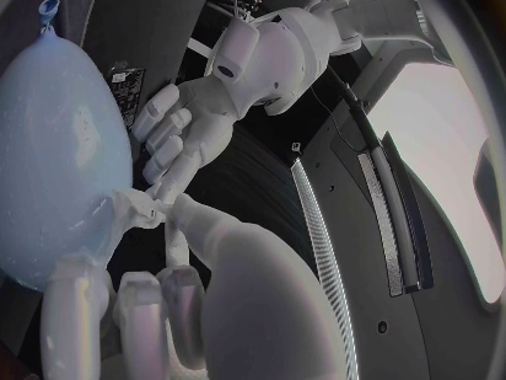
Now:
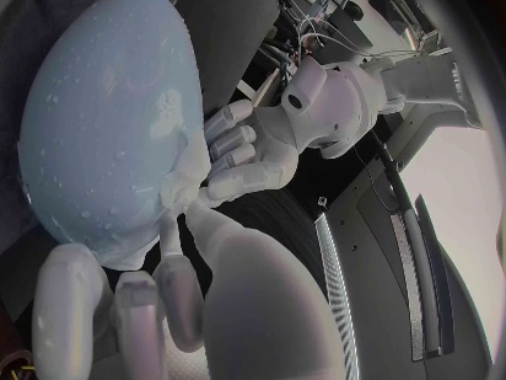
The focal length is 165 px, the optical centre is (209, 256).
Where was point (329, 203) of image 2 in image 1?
[303, 147]
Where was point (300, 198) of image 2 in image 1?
[272, 146]
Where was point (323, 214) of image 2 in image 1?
[298, 159]
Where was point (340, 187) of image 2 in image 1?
[312, 130]
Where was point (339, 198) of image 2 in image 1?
[312, 141]
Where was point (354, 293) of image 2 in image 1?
[335, 232]
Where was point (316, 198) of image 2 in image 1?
[289, 144]
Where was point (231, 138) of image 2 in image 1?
[164, 130]
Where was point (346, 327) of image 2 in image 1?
[332, 267]
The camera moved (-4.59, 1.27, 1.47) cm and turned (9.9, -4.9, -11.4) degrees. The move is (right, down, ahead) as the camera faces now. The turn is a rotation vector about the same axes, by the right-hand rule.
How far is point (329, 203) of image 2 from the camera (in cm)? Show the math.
Same point in image 1: (303, 147)
Lens distortion: too large to triangulate
Depth by eye ≈ 242.6 cm
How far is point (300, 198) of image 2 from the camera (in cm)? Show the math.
Same point in image 1: (272, 146)
Lens distortion: too large to triangulate
Depth by eye ≈ 254.6 cm
